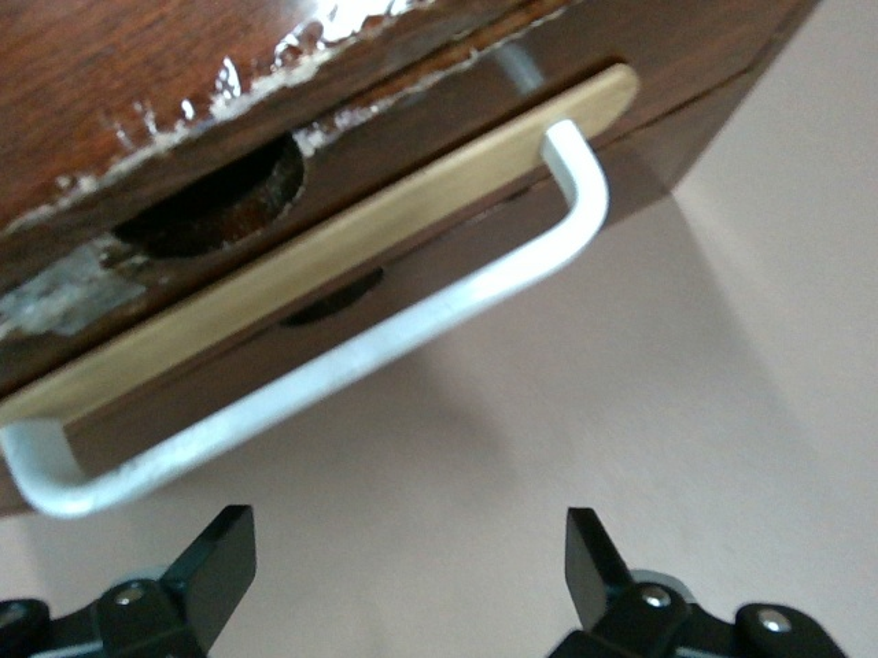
Input: The white handle: offset from the fingertips, in the hand frame? Reply in plain English.
Output: 8.4 cm to the left, 3.1 cm up and 3.5 cm back, relative to the hand.
